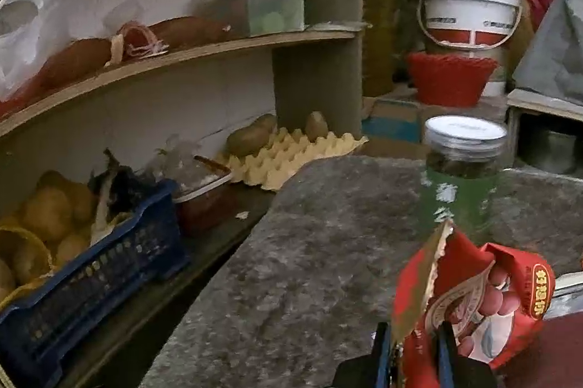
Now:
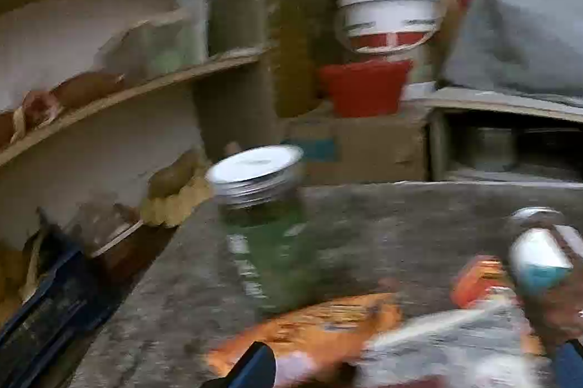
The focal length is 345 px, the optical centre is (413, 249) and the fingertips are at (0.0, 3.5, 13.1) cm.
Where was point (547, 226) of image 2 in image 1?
out of view
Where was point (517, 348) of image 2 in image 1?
out of view
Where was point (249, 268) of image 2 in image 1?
[450, 217]
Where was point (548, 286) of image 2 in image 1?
out of view
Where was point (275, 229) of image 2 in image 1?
[480, 185]
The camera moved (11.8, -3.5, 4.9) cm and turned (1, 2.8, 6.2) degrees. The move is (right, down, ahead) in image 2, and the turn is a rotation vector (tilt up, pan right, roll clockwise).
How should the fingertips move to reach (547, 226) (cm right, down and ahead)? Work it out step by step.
Same point in image 1: out of view, so can't triangulate
Estimated depth ≈ 26.1 cm
Right of the camera ≈ 10.7 cm
Down from the camera ≈ -1.8 cm
Offset = (right, down, depth) − fingertips = (10.7, -1.8, 26.1) − (0.0, 3.5, 13.1) = (10.7, -5.3, 13.0) cm
Between the fingers? no
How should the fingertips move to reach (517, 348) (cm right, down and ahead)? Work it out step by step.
Same point in image 1: out of view, so can't triangulate
Estimated depth ≈ 18.0 cm
Right of the camera ≈ 5.8 cm
Down from the camera ≈ 5.5 cm
Offset = (right, down, depth) − fingertips = (5.8, 5.5, 18.0) − (0.0, 3.5, 13.1) = (5.8, 2.0, 4.9) cm
Between the fingers? no
